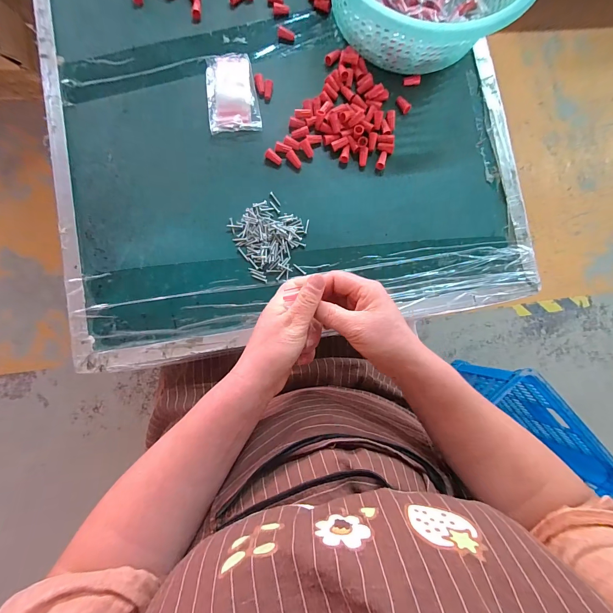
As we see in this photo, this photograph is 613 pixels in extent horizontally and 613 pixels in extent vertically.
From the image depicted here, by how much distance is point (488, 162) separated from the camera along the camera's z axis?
433 millimetres

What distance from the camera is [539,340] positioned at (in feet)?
4.042

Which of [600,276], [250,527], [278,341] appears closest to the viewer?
[250,527]

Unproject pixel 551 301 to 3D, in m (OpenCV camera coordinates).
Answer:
(0.989, -0.019, 1.260)

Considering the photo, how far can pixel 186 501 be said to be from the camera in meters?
0.258

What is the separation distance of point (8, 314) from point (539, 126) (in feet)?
7.047

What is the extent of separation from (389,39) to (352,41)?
63mm

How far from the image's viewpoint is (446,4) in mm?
441

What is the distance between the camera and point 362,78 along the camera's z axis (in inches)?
16.73

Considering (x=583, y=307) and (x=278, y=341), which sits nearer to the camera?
(x=278, y=341)

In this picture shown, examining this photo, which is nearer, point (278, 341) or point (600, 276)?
point (278, 341)

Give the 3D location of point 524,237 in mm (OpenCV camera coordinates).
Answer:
(296, -93, 423)

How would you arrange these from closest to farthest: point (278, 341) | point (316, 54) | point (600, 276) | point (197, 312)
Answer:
point (278, 341)
point (197, 312)
point (316, 54)
point (600, 276)

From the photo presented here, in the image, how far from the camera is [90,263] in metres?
0.393

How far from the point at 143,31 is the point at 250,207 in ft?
0.962

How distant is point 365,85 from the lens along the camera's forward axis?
0.425m

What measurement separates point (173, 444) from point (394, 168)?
416mm

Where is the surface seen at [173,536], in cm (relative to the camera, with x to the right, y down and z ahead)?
(-10.7, 18.5, 25.2)

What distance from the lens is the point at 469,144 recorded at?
17.03 inches

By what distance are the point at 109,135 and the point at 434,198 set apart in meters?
0.440

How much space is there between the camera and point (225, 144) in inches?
16.19

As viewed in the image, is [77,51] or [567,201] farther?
[567,201]

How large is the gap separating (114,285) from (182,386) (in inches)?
6.07
